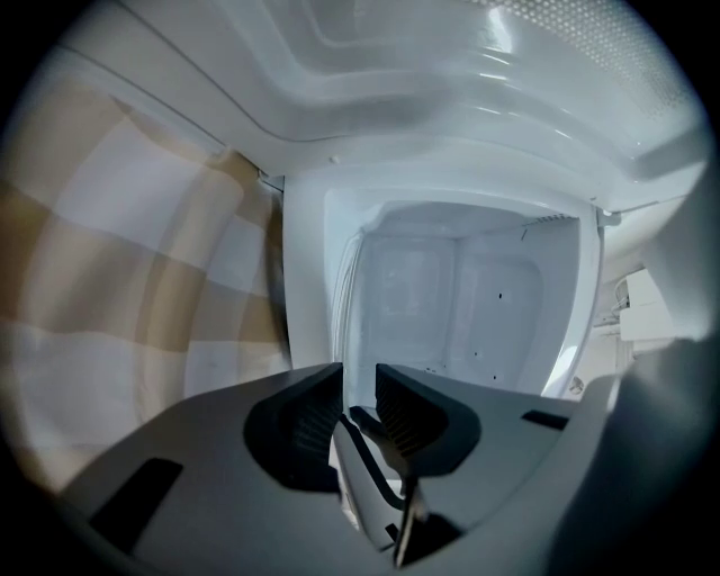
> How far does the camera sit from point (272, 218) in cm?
9.8 centimeters
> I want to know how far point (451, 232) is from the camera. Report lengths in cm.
26.3 centimeters
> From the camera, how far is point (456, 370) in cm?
28.4 centimeters
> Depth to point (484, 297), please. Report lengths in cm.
22.9 centimeters
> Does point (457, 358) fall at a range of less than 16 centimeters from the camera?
no
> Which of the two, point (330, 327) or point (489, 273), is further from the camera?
point (489, 273)
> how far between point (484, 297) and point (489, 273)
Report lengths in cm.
4.1 centimeters
